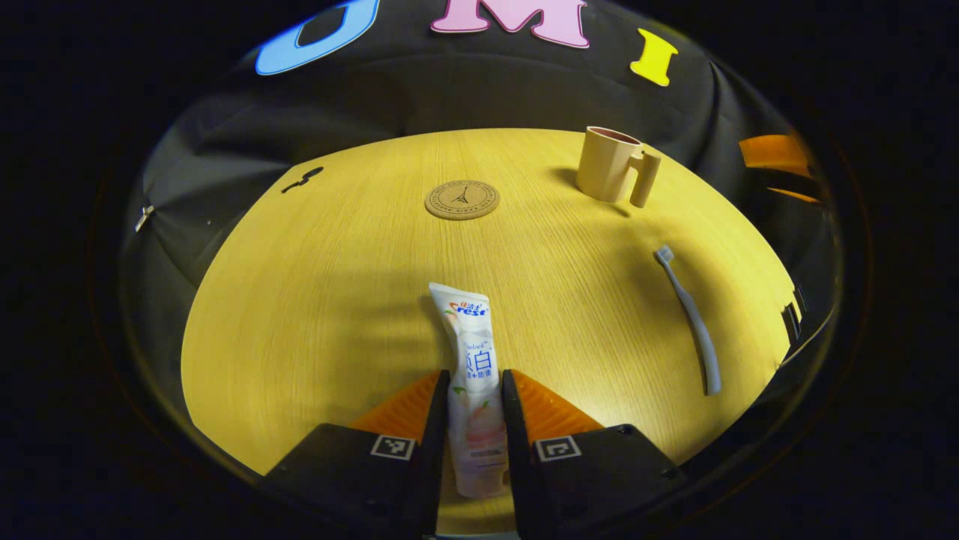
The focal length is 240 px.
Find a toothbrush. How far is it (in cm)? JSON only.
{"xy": [664, 253], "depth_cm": 20.3}
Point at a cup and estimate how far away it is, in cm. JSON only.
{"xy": [610, 148], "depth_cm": 20.5}
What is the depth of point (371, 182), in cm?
31.0
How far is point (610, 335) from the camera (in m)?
0.158
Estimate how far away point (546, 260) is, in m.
0.207
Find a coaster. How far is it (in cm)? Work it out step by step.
Location: (464, 199)
Endpoints: (425, 200), (498, 200)
Size in pixels = 498 − 425 = 73 px
Actual size ≈ 8.6 cm
Distance = focal length × actual size ÷ size in pixels = 240 × 8.6 ÷ 73 = 28.3 cm
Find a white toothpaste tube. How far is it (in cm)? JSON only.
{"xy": [477, 426], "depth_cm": 10.2}
